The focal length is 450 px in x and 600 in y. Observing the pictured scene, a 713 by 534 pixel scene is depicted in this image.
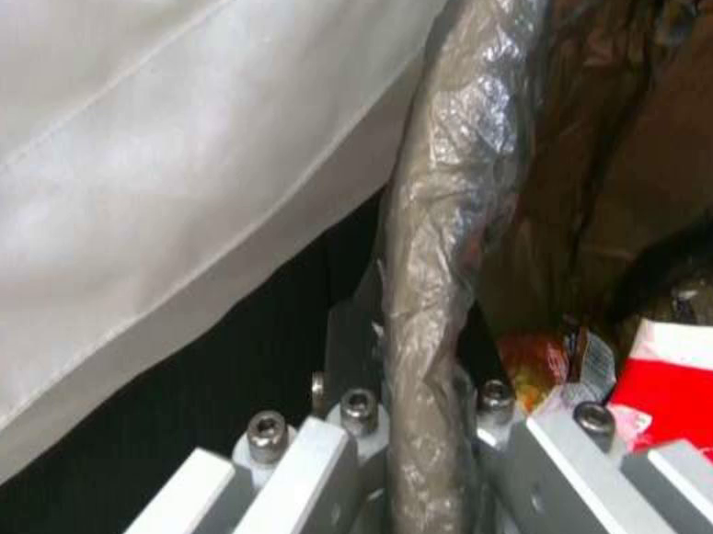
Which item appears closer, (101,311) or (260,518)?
(260,518)

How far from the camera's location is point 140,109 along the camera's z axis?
0.294 feet

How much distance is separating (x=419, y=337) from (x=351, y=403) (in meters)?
0.018

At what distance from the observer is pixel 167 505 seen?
68 mm

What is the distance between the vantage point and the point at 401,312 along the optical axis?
0.086 metres

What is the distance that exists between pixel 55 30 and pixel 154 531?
0.065 metres

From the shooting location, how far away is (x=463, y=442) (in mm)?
83

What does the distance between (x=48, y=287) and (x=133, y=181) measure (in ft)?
0.094

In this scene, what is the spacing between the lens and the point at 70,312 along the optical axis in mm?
106

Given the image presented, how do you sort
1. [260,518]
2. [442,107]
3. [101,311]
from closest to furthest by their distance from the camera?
[260,518] → [442,107] → [101,311]

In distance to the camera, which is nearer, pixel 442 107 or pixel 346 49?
pixel 442 107

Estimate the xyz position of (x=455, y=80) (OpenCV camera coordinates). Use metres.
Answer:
(0.019, -0.027, 0.088)

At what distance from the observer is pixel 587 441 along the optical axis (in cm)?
7.8

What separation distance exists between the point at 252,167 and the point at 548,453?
0.265ft

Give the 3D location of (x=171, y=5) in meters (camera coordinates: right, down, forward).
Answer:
(-0.035, -0.037, 0.084)

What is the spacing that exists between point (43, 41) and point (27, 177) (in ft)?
0.070

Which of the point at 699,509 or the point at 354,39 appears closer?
the point at 699,509

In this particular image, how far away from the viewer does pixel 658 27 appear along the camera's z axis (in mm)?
162

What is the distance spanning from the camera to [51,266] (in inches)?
3.80

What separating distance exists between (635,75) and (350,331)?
0.438 feet

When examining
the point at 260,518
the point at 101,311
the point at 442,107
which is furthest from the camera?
the point at 101,311

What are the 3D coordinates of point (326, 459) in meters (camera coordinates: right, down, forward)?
(-0.005, 0.025, 0.075)

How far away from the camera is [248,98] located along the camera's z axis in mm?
102
